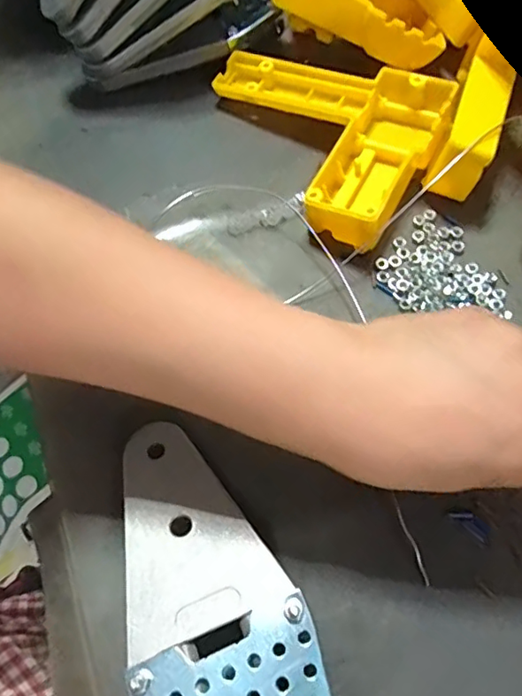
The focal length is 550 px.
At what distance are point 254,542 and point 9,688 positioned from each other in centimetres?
18.9

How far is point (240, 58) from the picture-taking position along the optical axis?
1.233ft

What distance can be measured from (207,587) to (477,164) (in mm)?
260

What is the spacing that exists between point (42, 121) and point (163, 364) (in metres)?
0.265

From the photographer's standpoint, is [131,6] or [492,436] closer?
[492,436]

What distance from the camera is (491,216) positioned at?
13.08 inches

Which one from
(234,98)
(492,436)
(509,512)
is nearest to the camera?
(492,436)

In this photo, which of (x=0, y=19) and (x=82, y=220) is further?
(x=0, y=19)

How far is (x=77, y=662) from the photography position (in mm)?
235

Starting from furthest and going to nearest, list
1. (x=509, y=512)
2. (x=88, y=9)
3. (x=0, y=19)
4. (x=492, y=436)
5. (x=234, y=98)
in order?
(x=0, y=19), (x=234, y=98), (x=88, y=9), (x=509, y=512), (x=492, y=436)

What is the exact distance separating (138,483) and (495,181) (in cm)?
27.6

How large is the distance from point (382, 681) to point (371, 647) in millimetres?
12

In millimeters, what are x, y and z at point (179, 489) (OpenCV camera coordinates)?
(-36, 63, 245)

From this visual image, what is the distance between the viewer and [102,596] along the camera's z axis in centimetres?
23.4

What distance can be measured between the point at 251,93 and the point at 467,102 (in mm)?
138

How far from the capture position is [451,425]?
185 millimetres

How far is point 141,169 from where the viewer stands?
341mm

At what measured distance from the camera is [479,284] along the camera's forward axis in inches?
12.02

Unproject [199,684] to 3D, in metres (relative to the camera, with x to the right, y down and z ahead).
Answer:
(-0.022, 0.121, 0.199)

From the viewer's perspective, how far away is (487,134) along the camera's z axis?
30.2 centimetres

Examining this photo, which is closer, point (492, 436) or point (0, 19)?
point (492, 436)

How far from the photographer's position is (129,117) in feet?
1.219

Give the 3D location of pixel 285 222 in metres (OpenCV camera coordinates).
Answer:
(0.015, -0.075, 0.330)
